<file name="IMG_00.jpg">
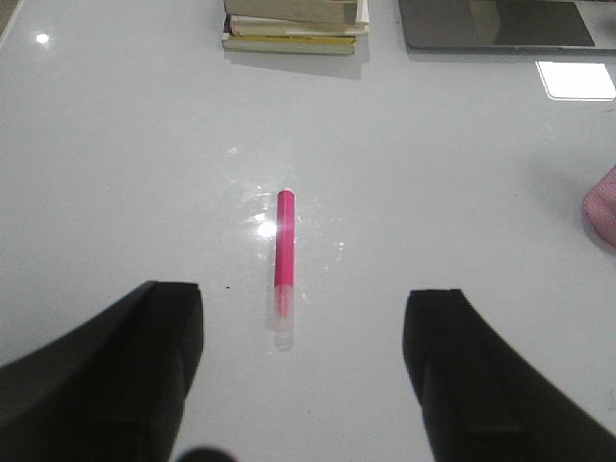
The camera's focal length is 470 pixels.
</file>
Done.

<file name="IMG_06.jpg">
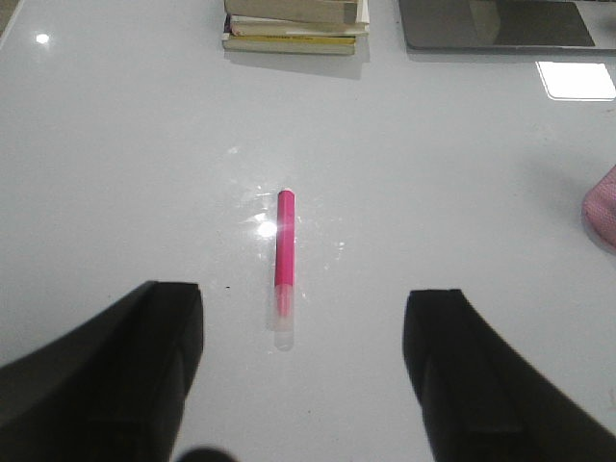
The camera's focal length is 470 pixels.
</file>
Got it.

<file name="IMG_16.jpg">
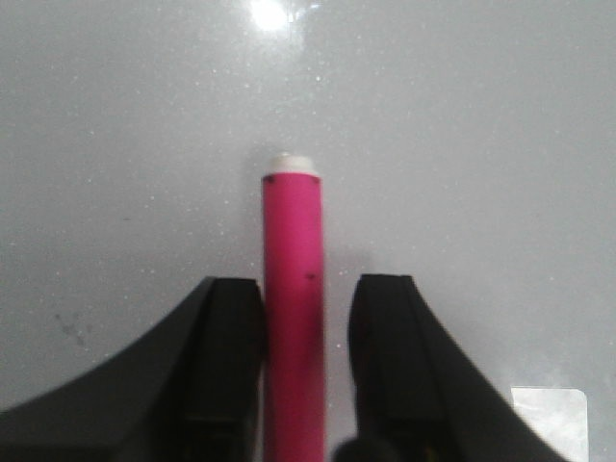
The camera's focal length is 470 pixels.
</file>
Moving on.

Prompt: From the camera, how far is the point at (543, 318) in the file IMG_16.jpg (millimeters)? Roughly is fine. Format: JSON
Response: {"estimate_mm": 124}

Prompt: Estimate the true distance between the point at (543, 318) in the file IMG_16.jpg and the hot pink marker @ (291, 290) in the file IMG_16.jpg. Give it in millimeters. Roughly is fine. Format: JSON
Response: {"estimate_mm": 68}

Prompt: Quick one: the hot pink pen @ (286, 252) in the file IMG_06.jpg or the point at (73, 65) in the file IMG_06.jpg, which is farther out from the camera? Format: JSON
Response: {"estimate": "point at (73, 65) in the file IMG_06.jpg"}

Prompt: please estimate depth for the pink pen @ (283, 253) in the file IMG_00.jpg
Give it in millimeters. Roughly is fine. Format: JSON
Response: {"estimate_mm": 401}

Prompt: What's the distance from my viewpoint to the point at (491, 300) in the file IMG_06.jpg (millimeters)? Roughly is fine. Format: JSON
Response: {"estimate_mm": 395}

